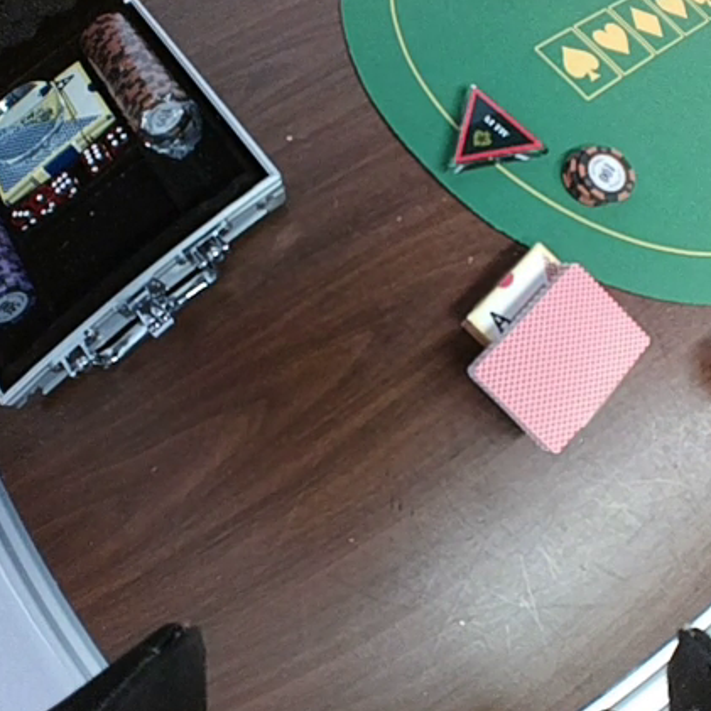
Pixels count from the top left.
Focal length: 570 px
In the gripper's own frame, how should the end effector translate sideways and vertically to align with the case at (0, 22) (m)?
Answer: left by 0.277 m / up by 0.191 m
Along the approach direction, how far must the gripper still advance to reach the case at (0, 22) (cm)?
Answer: 25.1 cm
